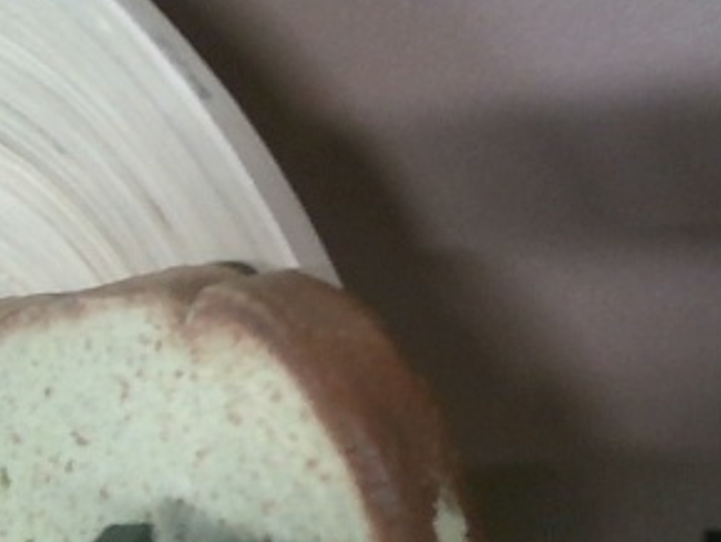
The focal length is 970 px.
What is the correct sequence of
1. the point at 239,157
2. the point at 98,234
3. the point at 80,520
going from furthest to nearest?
the point at 98,234 > the point at 80,520 > the point at 239,157

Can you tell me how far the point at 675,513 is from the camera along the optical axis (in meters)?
0.183

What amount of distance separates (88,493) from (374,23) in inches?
4.04

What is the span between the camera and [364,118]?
19.8 cm

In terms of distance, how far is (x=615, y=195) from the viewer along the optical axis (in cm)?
17.5

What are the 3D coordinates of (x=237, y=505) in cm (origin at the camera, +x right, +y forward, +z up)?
(-1.8, 15.4, -3.6)

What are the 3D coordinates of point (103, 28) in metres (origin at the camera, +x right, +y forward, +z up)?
(-0.045, 0.177, 0.043)

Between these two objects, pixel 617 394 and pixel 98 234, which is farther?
pixel 98 234

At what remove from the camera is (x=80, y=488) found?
0.184 metres

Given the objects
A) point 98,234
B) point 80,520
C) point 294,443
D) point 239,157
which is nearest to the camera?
point 294,443

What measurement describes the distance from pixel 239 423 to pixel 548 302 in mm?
68

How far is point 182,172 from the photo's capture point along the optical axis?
0.182 meters

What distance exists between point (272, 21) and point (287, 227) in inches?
2.29

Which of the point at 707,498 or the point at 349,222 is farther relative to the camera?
the point at 349,222

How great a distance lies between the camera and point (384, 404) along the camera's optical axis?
0.452ft

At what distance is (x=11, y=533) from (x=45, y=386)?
0.134 feet

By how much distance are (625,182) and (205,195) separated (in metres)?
0.077

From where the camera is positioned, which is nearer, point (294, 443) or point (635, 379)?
point (294, 443)

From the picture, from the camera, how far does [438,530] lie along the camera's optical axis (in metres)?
0.135

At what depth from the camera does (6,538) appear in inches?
8.22

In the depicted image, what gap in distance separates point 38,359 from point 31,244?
0.053 meters

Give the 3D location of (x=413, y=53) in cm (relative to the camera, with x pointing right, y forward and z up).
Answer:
(1.1, 18.9, 4.3)

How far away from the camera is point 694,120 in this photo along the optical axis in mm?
164
